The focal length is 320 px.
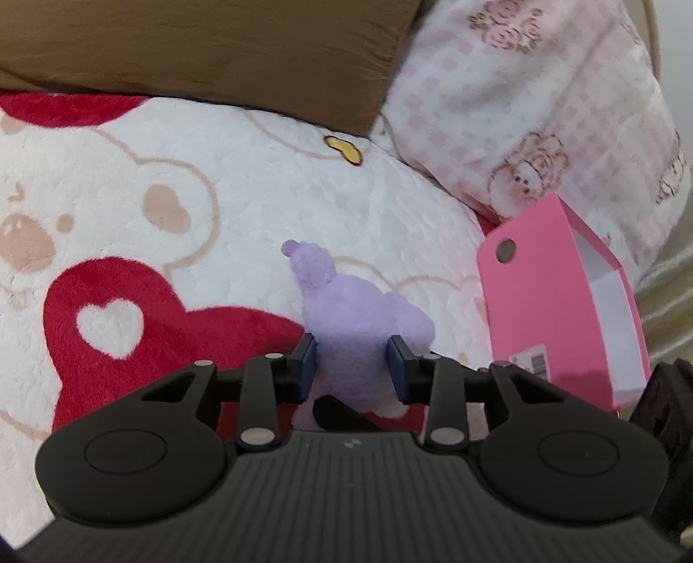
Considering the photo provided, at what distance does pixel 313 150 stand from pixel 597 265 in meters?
0.437

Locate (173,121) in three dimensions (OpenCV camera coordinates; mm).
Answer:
(-133, -111, 199)

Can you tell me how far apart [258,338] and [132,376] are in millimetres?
75

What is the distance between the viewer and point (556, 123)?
0.297 metres

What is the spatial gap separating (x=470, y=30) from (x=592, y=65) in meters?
0.167

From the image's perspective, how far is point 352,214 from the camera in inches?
10.23

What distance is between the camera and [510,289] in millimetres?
287

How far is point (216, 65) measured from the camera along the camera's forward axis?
19.7 cm

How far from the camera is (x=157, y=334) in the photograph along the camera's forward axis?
0.144 metres

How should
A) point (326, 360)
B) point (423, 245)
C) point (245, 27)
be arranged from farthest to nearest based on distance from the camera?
point (423, 245)
point (245, 27)
point (326, 360)

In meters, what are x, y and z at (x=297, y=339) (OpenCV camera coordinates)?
(-0.032, 0.042, 0.188)

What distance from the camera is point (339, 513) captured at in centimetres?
4.1

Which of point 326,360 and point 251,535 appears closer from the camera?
point 251,535

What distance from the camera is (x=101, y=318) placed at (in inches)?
5.08

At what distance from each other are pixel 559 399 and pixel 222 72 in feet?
0.916

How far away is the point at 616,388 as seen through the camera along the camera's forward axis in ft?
1.286

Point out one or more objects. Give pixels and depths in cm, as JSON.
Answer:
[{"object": "purple plush toy", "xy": [341, 303], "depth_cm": 15.5}, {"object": "pink open box", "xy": [542, 303], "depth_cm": 25.1}]

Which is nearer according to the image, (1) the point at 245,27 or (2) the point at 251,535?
(2) the point at 251,535
